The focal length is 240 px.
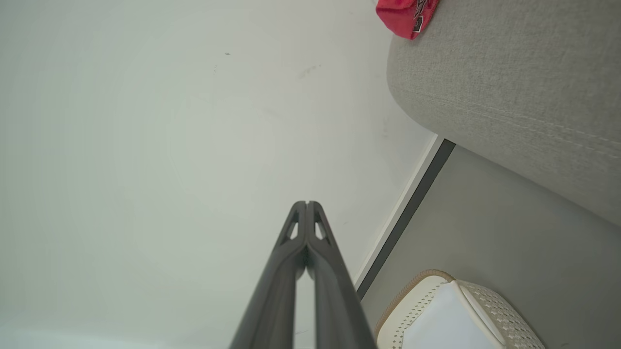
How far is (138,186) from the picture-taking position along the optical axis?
1.879 feet

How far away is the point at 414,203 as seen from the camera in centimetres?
70.6

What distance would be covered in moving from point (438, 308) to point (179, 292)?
0.748 metres

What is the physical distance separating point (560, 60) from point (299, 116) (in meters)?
0.457

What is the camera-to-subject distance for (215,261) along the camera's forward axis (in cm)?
71.6

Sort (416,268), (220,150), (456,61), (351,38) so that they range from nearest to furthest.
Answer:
(456,61)
(351,38)
(220,150)
(416,268)

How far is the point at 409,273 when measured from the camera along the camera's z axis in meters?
0.692

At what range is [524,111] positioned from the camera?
16.9 cm

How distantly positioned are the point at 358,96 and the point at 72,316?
1128 millimetres

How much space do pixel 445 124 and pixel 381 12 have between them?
151 millimetres

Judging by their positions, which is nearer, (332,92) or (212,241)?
(332,92)

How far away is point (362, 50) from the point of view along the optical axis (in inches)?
19.56

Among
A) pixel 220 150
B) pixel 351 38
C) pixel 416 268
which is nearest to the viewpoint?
pixel 351 38

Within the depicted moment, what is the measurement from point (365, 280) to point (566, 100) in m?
0.792

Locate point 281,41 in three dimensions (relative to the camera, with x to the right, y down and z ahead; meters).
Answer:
(-0.054, -0.306, 0.470)

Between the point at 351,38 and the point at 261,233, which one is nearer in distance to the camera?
the point at 351,38

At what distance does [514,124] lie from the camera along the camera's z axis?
0.596ft

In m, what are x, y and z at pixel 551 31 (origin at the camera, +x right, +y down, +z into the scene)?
(0.159, -0.106, 0.140)

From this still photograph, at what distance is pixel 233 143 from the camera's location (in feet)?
1.822

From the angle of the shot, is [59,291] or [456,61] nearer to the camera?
[456,61]

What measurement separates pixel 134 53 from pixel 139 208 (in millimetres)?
363

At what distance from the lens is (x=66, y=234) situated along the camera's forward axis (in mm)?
602

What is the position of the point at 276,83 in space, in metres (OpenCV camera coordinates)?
(-0.070, -0.236, 0.507)
